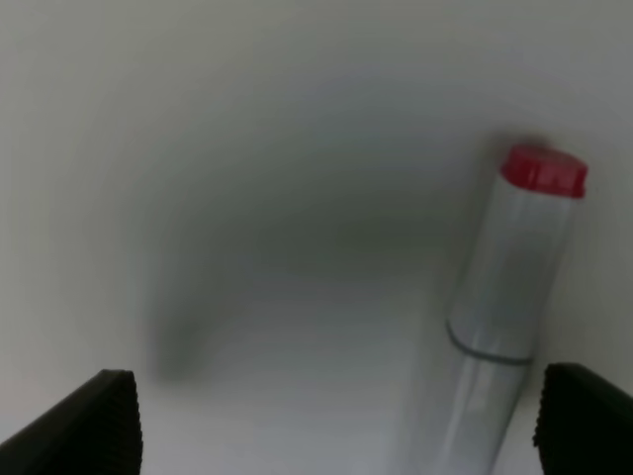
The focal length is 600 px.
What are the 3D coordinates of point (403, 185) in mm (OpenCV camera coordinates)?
(15, -10, 108)

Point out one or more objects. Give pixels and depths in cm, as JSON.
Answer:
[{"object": "tube", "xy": [509, 298], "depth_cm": 10.4}]

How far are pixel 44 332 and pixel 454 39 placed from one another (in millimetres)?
95

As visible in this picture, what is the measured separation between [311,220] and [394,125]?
0.023 metres

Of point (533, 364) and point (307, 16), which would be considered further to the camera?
point (533, 364)

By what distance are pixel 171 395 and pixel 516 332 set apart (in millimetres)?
70

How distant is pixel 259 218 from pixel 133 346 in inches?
1.51

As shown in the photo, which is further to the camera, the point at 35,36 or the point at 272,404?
the point at 272,404

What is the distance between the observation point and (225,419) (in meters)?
0.127

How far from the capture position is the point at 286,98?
0.103m

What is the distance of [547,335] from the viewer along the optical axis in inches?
4.69

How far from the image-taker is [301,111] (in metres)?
0.104

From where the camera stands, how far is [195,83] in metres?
0.103

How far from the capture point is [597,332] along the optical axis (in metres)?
0.119

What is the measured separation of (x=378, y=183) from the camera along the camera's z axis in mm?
108

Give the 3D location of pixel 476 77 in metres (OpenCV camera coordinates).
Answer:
(0.026, -0.027, 0.101)

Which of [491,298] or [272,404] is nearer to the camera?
[491,298]

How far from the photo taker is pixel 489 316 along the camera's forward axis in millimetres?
106
